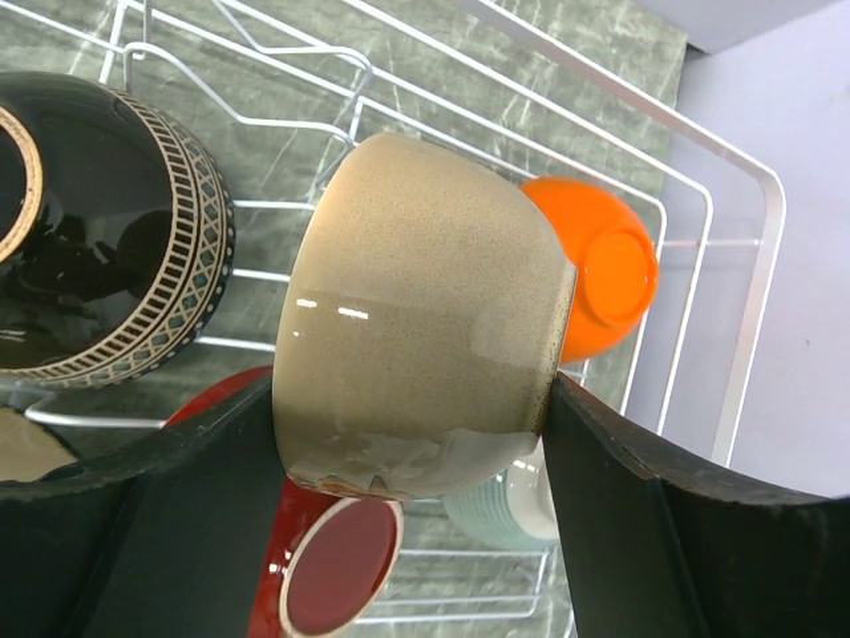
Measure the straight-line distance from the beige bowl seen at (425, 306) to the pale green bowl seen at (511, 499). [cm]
18.7 cm
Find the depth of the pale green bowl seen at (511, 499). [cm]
27.3 cm
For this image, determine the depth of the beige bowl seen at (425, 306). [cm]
11.9 cm
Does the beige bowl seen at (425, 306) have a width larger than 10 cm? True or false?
false
